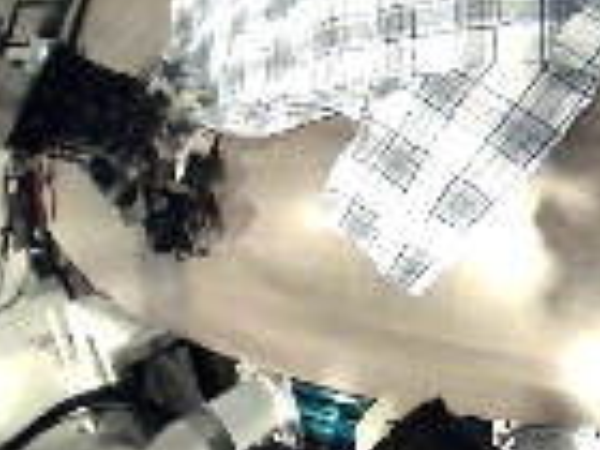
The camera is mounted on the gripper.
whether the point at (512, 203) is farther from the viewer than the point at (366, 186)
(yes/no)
no

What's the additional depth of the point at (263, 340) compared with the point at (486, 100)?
The point at (263, 340) sits 0.199m further back.

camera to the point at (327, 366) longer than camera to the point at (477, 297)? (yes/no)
yes

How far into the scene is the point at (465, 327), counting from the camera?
Estimated at 0.225m.

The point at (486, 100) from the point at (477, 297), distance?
0.149m

